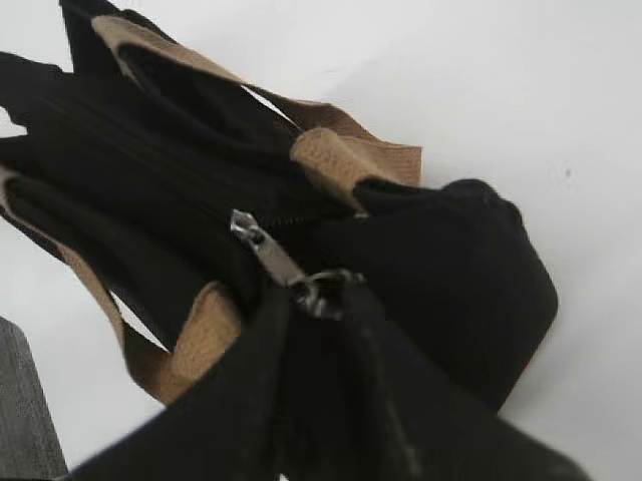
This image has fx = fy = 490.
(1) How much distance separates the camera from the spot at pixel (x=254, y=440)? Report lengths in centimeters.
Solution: 6.2cm
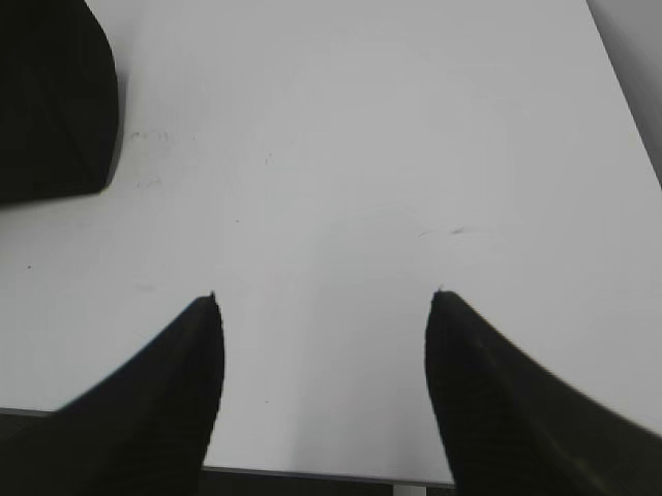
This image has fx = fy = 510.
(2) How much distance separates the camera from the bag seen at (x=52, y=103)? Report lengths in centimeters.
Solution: 34.8cm
